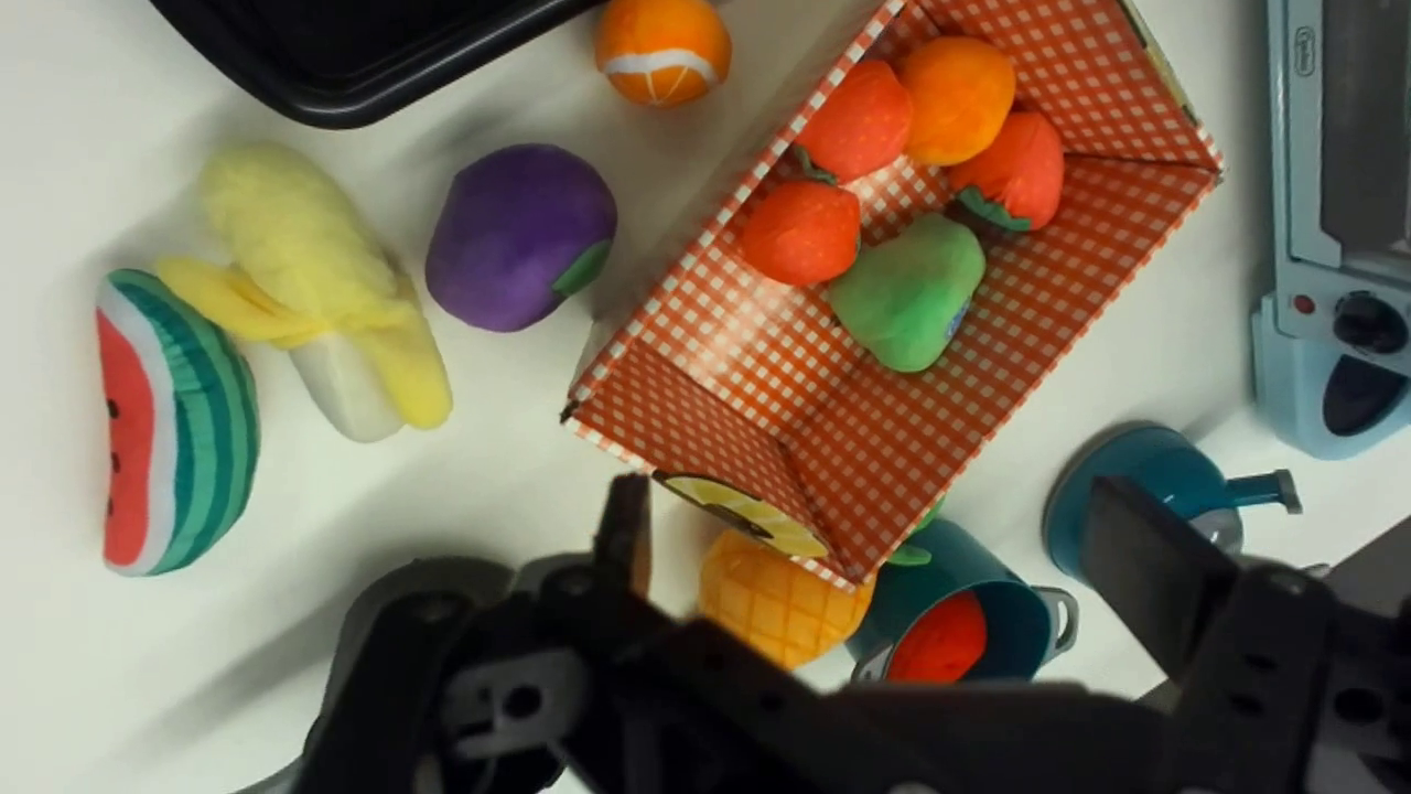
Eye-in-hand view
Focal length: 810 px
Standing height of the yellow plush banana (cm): 6.7
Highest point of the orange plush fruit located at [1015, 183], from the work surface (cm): 5.8
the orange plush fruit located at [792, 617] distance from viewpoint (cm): 41.9
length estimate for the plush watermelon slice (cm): 11.7
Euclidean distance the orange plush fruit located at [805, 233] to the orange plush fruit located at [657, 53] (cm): 9.9
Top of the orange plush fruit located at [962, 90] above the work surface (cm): 5.5
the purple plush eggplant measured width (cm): 6.7
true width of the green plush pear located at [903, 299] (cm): 7.8
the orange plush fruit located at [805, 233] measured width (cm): 5.4
